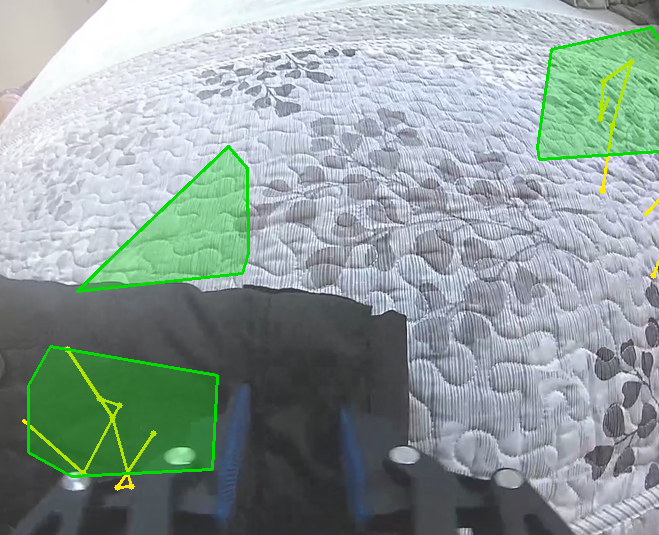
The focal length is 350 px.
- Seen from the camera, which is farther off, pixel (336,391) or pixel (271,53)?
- Pixel (271,53).
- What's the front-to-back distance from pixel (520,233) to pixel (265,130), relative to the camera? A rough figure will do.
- 8 cm.
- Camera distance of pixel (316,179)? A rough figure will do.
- 24 cm.
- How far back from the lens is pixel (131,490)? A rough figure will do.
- 5 cm.
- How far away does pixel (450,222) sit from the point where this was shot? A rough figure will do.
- 21 cm.
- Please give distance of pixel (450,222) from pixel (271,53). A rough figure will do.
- 31 cm.
